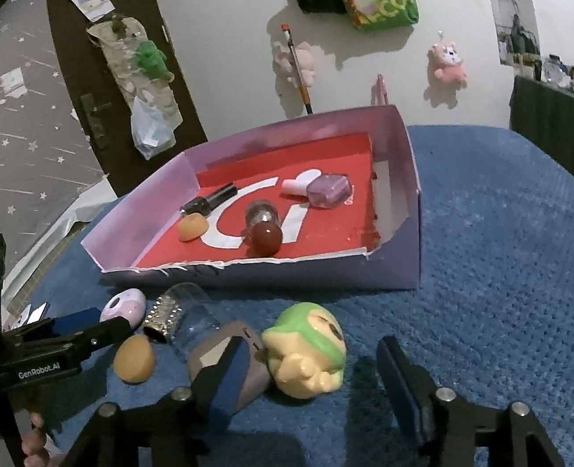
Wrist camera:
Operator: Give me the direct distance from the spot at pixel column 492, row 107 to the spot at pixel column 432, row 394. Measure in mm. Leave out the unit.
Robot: 1632
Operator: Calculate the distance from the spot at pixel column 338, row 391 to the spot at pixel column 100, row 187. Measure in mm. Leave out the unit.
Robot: 1039
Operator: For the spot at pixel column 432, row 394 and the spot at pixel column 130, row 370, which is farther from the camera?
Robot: spot at pixel column 130, row 370
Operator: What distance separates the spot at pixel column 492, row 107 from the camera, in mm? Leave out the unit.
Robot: 1044
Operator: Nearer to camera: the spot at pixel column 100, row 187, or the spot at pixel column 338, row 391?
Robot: spot at pixel column 338, row 391
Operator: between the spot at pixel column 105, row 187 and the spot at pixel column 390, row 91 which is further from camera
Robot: spot at pixel column 390, row 91
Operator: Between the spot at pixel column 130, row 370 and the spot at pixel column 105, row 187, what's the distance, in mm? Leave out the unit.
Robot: 944
